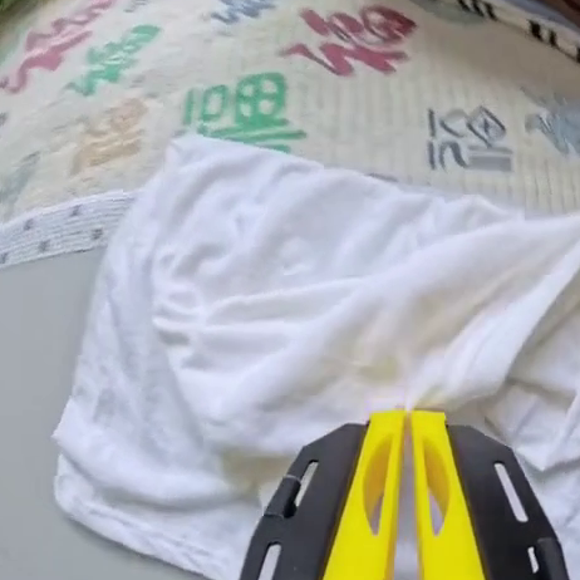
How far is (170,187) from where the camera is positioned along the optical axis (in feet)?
1.062

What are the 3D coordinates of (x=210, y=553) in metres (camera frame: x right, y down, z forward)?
(-0.077, 0.192, 0.225)

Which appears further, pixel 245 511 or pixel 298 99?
pixel 298 99

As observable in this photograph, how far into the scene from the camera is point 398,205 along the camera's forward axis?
0.934 feet

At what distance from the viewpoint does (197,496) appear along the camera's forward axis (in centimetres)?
23.9

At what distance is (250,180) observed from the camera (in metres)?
0.312

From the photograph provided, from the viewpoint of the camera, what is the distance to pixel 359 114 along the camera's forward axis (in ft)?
1.076

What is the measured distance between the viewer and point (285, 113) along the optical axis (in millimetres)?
335

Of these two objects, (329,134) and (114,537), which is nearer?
(114,537)

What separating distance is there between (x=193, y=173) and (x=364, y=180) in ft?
0.490

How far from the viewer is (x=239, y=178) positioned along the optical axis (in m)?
0.313

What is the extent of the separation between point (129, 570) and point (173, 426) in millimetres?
140

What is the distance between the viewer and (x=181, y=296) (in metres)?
0.280

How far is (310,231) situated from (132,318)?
0.157 meters

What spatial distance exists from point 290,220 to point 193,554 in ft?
0.896

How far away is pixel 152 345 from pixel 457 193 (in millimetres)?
280

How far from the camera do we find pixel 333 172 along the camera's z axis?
0.993 ft

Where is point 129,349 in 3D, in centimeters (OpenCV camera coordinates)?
(-13.1, 3.9, 28.0)

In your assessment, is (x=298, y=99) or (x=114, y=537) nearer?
(x=114, y=537)

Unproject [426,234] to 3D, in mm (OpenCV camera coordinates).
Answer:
(103, -48, 269)

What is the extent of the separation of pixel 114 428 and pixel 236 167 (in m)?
0.235
